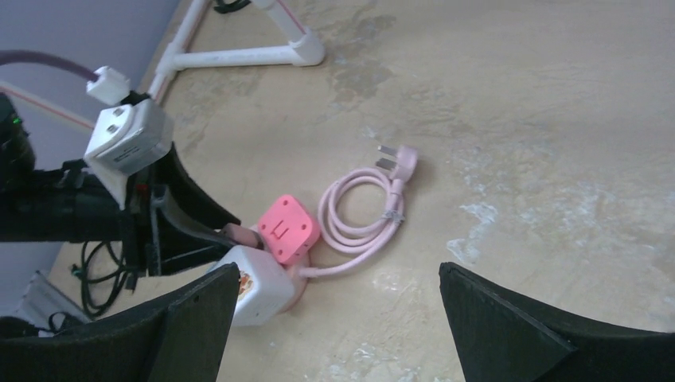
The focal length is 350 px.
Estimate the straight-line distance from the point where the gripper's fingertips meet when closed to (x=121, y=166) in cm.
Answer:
17.5

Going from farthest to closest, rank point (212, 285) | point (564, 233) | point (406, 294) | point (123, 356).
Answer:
1. point (406, 294)
2. point (564, 233)
3. point (212, 285)
4. point (123, 356)

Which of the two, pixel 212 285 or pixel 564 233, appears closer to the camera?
pixel 212 285

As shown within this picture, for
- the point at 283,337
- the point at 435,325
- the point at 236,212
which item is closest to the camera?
the point at 435,325

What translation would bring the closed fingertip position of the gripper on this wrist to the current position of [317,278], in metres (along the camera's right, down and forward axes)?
(-0.027, 0.064, 0.228)

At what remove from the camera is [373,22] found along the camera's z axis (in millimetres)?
460

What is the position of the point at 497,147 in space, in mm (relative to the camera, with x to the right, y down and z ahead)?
(145, -46, 327)

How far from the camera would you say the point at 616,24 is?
0.31 m

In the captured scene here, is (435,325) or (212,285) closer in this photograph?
(212,285)

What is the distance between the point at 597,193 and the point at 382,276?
196 mm

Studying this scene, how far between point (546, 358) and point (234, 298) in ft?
0.36

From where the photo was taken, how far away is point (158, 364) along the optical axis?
3.17 inches

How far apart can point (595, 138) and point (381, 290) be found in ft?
0.76

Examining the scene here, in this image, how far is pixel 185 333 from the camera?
9.4cm

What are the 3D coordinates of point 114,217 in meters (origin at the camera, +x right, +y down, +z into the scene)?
(-0.179, 0.017, 0.267)

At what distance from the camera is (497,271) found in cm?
29.3

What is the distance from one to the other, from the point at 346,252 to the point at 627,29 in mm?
331

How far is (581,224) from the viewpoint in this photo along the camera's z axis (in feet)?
0.90

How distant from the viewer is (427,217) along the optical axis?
338mm

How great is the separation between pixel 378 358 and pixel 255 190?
26.3 centimetres

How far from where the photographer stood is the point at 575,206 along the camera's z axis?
28.0 centimetres

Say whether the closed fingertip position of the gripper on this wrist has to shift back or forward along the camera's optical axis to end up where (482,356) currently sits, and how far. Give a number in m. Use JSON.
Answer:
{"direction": "back", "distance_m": 0.047}

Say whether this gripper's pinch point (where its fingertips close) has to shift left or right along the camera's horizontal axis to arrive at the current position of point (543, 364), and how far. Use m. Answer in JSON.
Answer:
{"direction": "right", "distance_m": 0.043}

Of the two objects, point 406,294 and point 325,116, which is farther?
point 325,116

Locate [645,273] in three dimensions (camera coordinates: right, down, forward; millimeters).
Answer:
(217, 56, 246)

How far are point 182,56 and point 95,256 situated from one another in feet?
1.29

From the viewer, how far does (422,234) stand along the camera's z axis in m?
0.34
